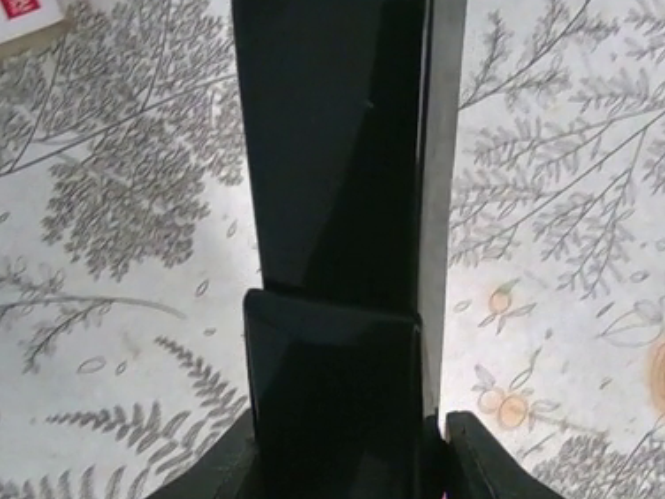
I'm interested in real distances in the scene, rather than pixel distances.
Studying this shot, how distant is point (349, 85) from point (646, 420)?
24.3cm

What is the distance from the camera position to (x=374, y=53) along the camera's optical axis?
0.092 meters

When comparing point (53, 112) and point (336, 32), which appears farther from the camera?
point (53, 112)

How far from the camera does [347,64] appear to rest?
9.4 centimetres

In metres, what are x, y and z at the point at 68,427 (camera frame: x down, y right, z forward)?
(0.059, -0.086, 0.250)

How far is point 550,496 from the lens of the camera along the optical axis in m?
0.093

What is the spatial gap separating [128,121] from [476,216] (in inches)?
4.78

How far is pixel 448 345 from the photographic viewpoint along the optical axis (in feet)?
0.890

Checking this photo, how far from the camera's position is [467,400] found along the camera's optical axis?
273mm

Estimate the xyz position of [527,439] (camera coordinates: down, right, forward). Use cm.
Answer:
(7.2, 7.4, 27.8)

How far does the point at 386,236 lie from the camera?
102 mm

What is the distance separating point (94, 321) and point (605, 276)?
0.183m

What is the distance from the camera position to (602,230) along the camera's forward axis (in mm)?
280

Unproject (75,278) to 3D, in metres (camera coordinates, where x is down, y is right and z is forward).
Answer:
(0.010, -0.082, 0.249)

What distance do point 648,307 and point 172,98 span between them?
189 millimetres

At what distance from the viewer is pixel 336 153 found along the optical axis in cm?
9.9

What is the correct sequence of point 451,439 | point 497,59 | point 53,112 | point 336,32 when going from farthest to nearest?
point 497,59
point 53,112
point 451,439
point 336,32

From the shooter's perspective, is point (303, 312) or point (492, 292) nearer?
point (303, 312)

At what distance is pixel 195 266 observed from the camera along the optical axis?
255 mm

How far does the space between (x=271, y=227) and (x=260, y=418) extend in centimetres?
3.2

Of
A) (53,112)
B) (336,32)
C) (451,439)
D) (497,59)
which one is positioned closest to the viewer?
(336,32)

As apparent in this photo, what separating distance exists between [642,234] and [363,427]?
20.6 cm

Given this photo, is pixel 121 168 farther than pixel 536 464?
No
